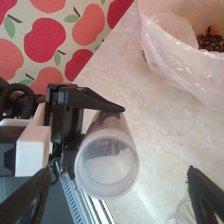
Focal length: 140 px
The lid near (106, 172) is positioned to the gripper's left.
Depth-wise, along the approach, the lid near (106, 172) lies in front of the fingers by 1 in.
